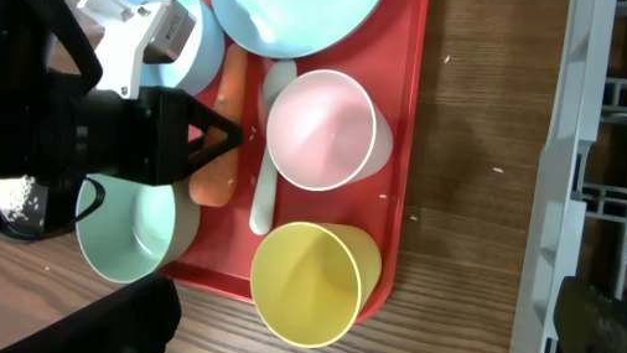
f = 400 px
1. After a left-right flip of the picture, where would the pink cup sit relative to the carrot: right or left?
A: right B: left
B
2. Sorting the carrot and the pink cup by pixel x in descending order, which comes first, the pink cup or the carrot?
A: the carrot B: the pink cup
B
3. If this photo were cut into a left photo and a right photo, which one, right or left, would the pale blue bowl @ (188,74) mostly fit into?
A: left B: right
A
